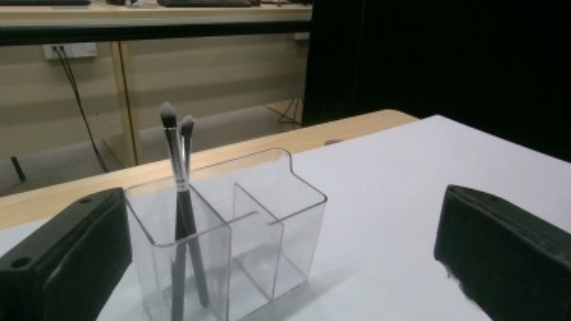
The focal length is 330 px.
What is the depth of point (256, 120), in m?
2.202
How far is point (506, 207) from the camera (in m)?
0.077
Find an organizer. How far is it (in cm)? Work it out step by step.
Pixel: (239, 195)
Edges: (211, 167), (251, 312)
Span in the image = √((251 - 211)² + (312 - 167)²) = 150 px
True span ≈ 11.1 cm
Distance = focal length · true span / span in the image = 330 · 11.1 / 150 = 24.4 cm
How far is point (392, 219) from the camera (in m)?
0.357
